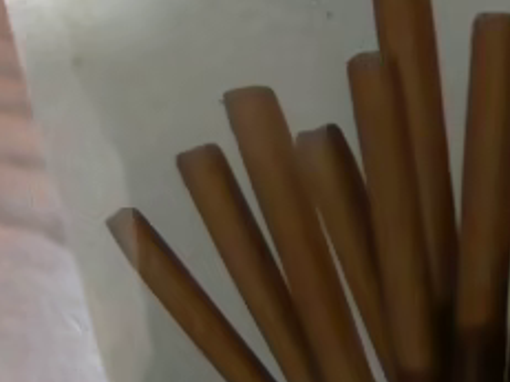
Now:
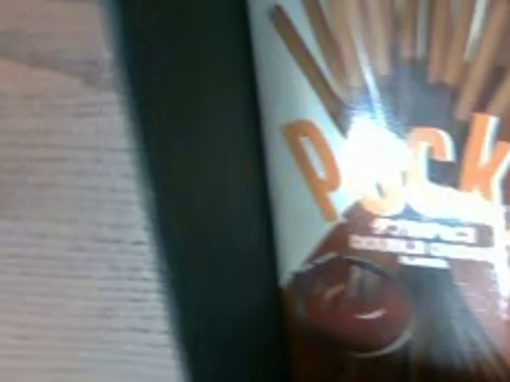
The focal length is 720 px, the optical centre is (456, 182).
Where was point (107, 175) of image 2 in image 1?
[65, 325]
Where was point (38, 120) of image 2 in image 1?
[3, 273]
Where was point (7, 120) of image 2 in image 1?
out of view
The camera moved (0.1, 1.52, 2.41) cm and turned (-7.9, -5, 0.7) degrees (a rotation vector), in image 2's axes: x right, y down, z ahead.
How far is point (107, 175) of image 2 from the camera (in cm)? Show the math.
Match in image 1: (65, 325)
Lens distortion: small
Corrected for the turn = (65, 325) rotated by (7.9, 5, -0.7) degrees = (150, 224)
Disparity in y = 224 − 175 = 49 px
Pixels from centre = 224 − 182 = 42 px
Depth = (focal length × move down − pixels from centre × move ahead) / disparity = (720 × 1.52 − 42 × 2.41) / 49 = (1094.4 − 101.22) / 49 = 993.18 / 49 = 20.3 cm
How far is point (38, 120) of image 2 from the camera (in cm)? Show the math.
Match in image 1: (3, 273)
Lens distortion: too large to triangulate
Estimated depth ≈ 19.1 cm
